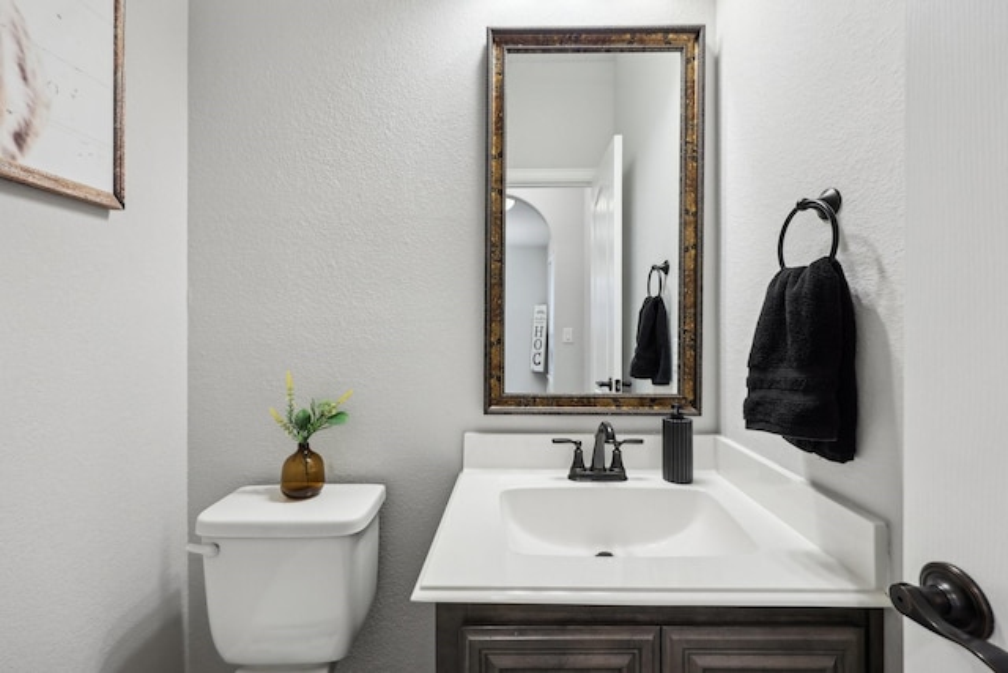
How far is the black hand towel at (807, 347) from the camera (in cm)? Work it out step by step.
Edges: (823, 256), (823, 459)
True size ≈ 32.6 cm
Apparent size = 459 - 256 = 203 px
Focal length ≈ 580 px
Depth = focal length × true size / apparent size = 580 × 32.6 / 203 = 93.1 cm
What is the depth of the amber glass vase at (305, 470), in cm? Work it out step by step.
Edges: (302, 442), (302, 500)
True size ≈ 14.5 cm
Apparent size = 500 - 442 = 58 px
Depth = focal length × true size / apparent size = 580 × 14.5 / 58 = 145.0 cm
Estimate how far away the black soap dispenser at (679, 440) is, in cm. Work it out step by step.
Edges: (677, 404), (678, 484)
True size ≈ 19.9 cm
Apparent size = √((678 - 677)² + (484 - 404)²) = 80 px
Depth = focal length × true size / apparent size = 580 × 19.9 / 80 = 144.3 cm
